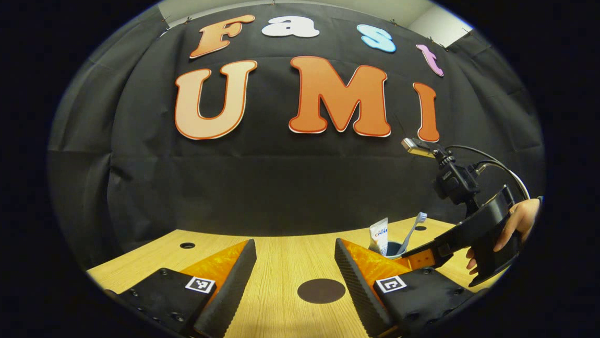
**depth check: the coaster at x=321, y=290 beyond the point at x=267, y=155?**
No

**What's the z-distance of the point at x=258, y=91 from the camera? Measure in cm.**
47.5cm

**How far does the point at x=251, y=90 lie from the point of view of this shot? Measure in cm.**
47.2cm

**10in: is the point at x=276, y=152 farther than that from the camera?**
Yes

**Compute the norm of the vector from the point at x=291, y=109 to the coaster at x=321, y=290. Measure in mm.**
561mm

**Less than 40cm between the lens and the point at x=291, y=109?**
No

